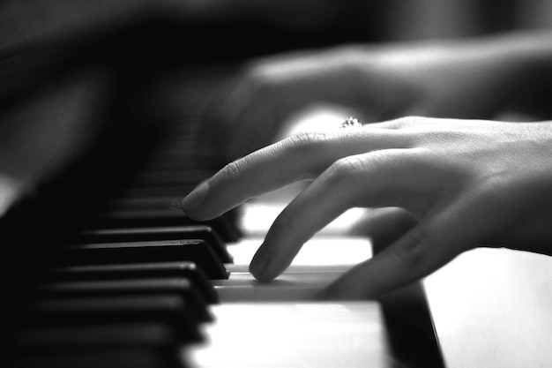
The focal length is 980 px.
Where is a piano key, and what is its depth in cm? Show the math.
Position in the image: (136, 255)
Edge pixels: (35, 251), (219, 259)
Span in pixels = √((219 − 35)² + (259 − 251)²) = 184 px
Physical span ≈ 8.0 cm
Depth = focal length × physical span ÷ span in pixels = 980 × 8.0 ÷ 184 = 42.6 cm
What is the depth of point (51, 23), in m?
0.515
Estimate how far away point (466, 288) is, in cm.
46.0
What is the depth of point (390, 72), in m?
0.600
